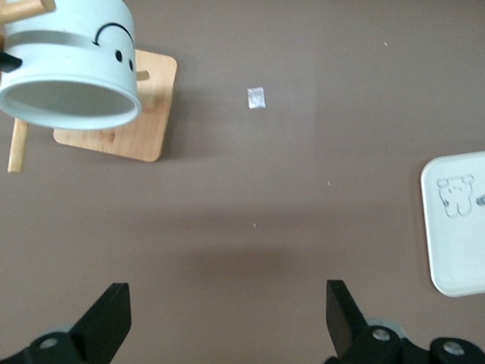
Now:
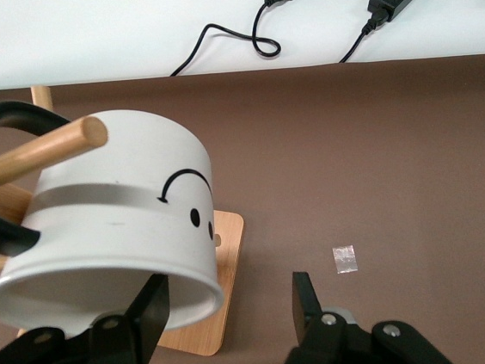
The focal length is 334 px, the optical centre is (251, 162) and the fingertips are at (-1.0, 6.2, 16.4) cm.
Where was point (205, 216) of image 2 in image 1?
[126, 55]
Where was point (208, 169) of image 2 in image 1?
[130, 22]
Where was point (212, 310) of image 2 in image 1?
[135, 115]
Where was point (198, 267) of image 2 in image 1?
[121, 85]
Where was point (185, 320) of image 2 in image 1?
[119, 121]
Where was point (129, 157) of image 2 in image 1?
[69, 12]
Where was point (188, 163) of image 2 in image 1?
[113, 18]
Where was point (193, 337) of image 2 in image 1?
[139, 148]
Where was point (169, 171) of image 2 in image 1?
[99, 24]
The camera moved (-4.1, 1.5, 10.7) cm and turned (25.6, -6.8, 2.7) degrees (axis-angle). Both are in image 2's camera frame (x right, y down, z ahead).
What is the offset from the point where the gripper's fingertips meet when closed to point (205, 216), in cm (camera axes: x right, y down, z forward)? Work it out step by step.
Match in image 1: (126, 55)
Lens distortion: small
With the camera's turn undone = (126, 55) rotated by (-25.6, 6.8, -2.7) degrees = (172, 214)
Parallax in x = 172 - 205 = -33 px
Pixels from centre = 172 - 251 = -79 px
Depth = (focal length * move right - pixels from centre * move ahead) / parallax = (334 * (-4.1) - (-79) * 10.7) / (-33) = (-1369.4 - (-845.3)) / (-33) = -524.1 / (-33) = 15.9 cm
Right of the camera = (x - centre x) * depth / focal length = (205 - 251) * 15.9 / 334 = -2.2 cm
Down from the camera = (y - centre y) * depth / focal length = (216 - 162) * 15.9 / 334 = 2.6 cm
From the fingertips = (right, down, depth) - fingertips = (-2.2, 2.6, 15.9) - (-1.0, 6.2, 16.4) = (-1.2, -3.6, -0.5) cm
If I closed now, would that point be between the fingertips? no
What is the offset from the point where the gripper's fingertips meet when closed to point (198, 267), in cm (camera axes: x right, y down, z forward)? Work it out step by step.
Match in image 1: (121, 85)
Lens distortion: small
With the camera's turn undone = (121, 85) rotated by (-25.6, 6.8, -2.7) degrees = (165, 242)
Parallax in x = 165 - 198 = -33 px
Pixels from centre = 165 - 251 = -86 px
Depth = (focal length * move right - pixels from centre * move ahead) / parallax = (334 * (-4.1) - (-86) * 10.7) / (-33) = (-1369.4 - (-920.2)) / (-33) = -449.2 / (-33) = 13.6 cm
Right of the camera = (x - centre x) * depth / focal length = (198 - 251) * 13.6 / 334 = -2.2 cm
Down from the camera = (y - centre y) * depth / focal length = (267 - 162) * 13.6 / 334 = 4.3 cm
From the fingertips = (right, down, depth) - fingertips = (-2.2, 4.3, 13.6) - (-1.0, 6.2, 16.4) = (-1.2, -1.9, -2.8) cm
If I closed now, would that point be between the fingertips? no
